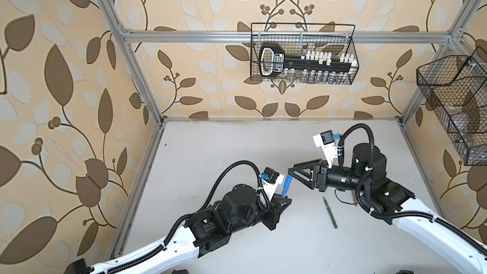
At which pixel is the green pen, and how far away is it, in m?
(331, 217), 0.913 m
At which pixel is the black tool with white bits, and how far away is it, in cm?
(319, 59), 83.2 cm
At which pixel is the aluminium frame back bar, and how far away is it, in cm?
(332, 36), 91.5 cm
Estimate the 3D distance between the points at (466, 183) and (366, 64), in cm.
55.8
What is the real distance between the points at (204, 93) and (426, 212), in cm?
94.3
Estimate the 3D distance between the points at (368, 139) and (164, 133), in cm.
94.9
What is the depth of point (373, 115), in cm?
124.5
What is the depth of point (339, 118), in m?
1.245
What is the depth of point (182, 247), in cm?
49.9
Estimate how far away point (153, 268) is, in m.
0.462
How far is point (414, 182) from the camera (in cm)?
101.0
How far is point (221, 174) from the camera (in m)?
0.673
